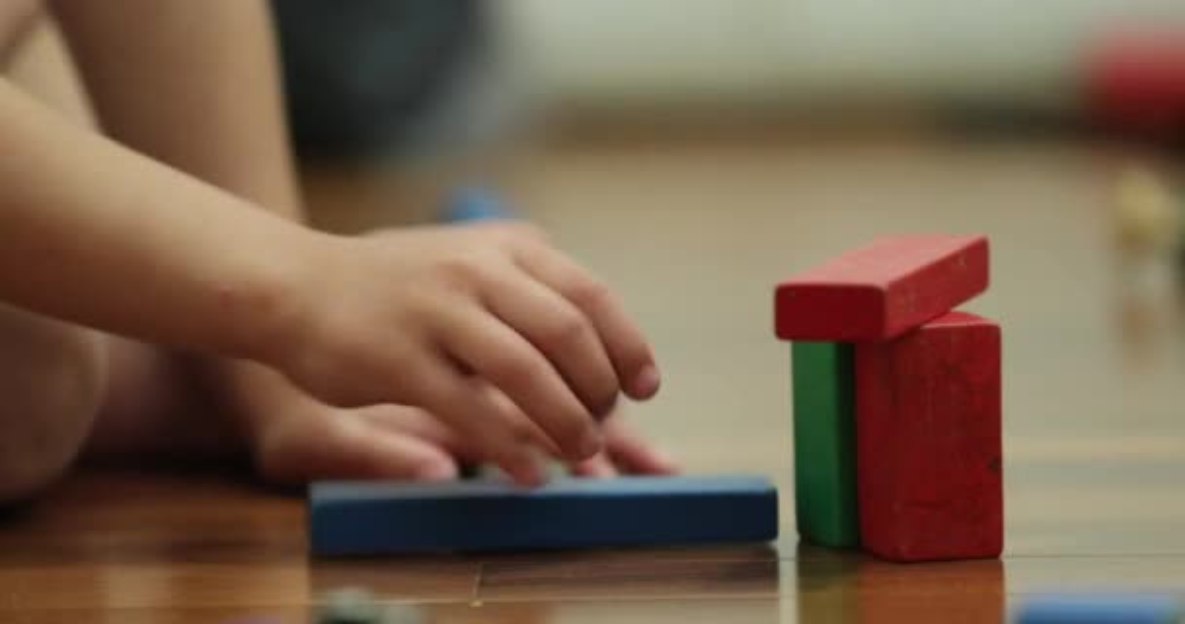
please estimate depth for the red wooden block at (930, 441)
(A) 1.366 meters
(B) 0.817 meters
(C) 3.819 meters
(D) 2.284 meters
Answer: B
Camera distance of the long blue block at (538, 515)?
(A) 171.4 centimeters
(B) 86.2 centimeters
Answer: B
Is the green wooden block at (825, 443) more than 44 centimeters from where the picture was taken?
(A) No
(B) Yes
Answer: B
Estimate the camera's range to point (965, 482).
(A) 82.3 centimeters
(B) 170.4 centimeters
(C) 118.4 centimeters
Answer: A
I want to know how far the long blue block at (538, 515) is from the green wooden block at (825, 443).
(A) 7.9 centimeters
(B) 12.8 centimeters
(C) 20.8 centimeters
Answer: A
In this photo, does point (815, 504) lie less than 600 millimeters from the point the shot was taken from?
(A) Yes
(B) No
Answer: B
